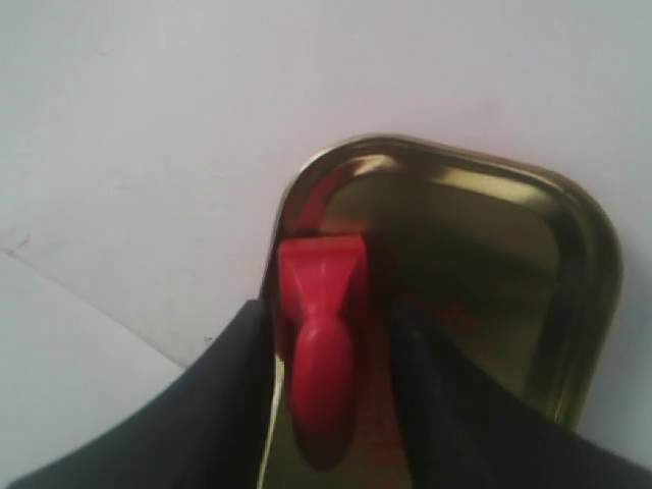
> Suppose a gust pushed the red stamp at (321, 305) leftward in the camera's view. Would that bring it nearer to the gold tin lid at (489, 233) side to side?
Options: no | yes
no
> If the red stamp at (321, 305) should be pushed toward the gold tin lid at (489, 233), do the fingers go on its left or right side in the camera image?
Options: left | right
left
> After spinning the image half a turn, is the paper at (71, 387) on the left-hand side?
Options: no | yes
no
